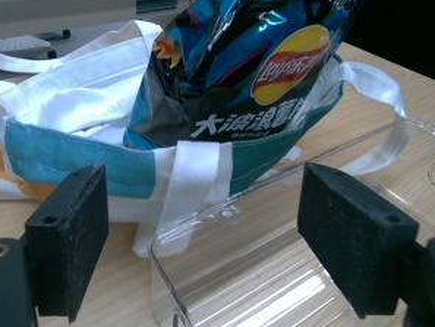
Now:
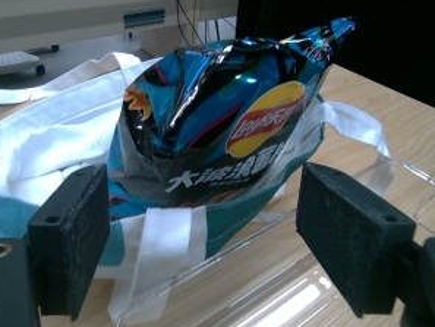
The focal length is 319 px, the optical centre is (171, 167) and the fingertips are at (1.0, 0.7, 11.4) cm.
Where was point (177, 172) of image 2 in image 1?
[204, 114]
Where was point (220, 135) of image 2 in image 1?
[246, 77]
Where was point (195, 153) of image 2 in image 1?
[222, 93]
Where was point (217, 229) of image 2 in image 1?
[241, 168]
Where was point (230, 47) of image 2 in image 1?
out of view
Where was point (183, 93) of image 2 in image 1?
[217, 28]
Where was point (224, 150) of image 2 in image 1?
[250, 93]
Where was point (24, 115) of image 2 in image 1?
[49, 75]
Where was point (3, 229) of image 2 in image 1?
[42, 159]
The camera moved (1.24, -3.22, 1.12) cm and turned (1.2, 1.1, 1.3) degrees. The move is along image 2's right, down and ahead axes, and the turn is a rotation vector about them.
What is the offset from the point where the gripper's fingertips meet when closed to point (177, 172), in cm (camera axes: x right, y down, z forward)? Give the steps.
In image 1: (204, 114)
Lens distortion: small
With the camera's turn undone = (204, 114) rotated by (-1.2, -1.1, -1.3) degrees = (197, 120)
Disparity in y = 120 - 172 = -52 px
Pixels from centre = 120 - 167 = -47 px
Depth = (focal length × move down - pixels from centre × move ahead) / disparity = (319 × (-3.22) - (-47) × 1.12) / (-52) = (-1027.18 - (-52.64)) / (-52) = -974.54 / (-52) = 18.7 cm
Right of the camera = (x - centre x) × depth / focal length = (177 - 171) × 18.7 / 319 = 0.4 cm
Down from the camera = (y - centre y) × depth / focal length = (172 - 167) × 18.7 / 319 = 0.3 cm
Offset = (right, down, depth) - fingertips = (0.4, 0.3, 18.7) - (1.0, 0.7, 11.4) = (-0.6, -0.4, 7.3) cm
Would closing now pinch that exact spot? no
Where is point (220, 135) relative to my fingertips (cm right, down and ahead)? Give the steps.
In image 1: (246, 77)
Lens distortion: small
With the camera's turn undone = (246, 77) rotated by (-1.2, -1.1, -1.3) degrees = (237, 83)
Disparity in y = 83 - 135 = -52 px
Pixels from centre = 83 - 167 = -84 px
Depth = (focal length × move down - pixels from centre × move ahead) / disparity = (319 × (-3.22) - (-84) × 1.12) / (-52) = (-1027.18 - (-94.08)) / (-52) = -933.1 / (-52) = 17.9 cm
Right of the camera = (x - centre x) × depth / focal length = (220 - 171) × 17.9 / 319 = 2.7 cm
Down from the camera = (y - centre y) × depth / focal length = (135 - 167) × 17.9 / 319 = -1.8 cm
Offset = (right, down, depth) - fingertips = (2.7, -1.8, 17.9) - (1.0, 0.7, 11.4) = (1.7, -2.5, 6.5) cm
Would closing now pinch that exact spot? no
